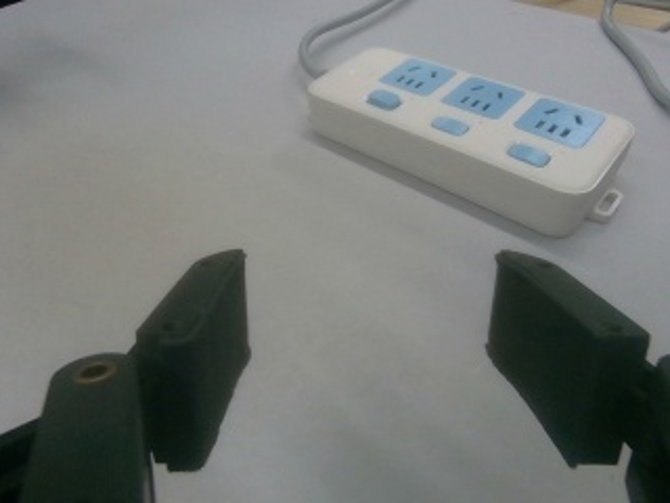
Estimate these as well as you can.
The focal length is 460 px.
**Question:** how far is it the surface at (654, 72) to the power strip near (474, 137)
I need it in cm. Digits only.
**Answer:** 17.3

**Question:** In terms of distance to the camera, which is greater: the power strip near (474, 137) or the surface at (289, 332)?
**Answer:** power strip near (474, 137)

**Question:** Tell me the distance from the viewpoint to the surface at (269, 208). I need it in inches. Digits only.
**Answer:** 9.6

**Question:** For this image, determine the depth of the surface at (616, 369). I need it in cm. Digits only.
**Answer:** 6.9

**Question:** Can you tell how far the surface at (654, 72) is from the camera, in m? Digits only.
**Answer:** 0.301

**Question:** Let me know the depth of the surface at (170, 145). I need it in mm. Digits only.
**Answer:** 291

